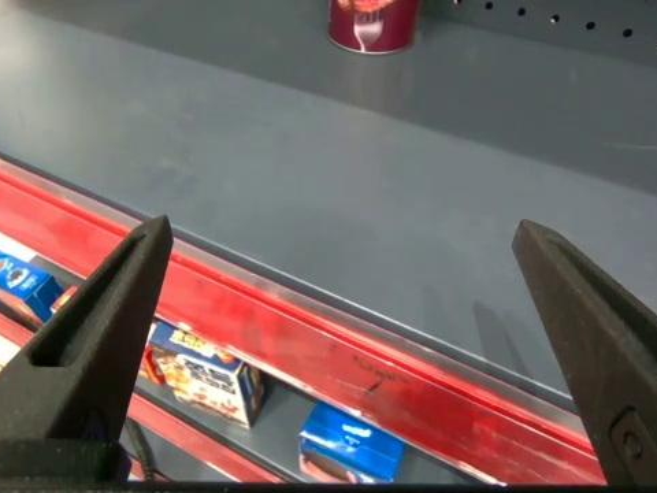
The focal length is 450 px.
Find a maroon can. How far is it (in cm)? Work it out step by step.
Pixel: (374, 21)
Edges: (327, 27), (414, 27)
Apparent size = 414 - 327 = 87 px
True size ~ 6.0 cm
Distance = focal length * true size / apparent size = 450 * 6.0 / 87 = 31.0 cm
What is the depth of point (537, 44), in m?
0.318
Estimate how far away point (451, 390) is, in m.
0.164
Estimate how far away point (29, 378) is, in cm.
7.2
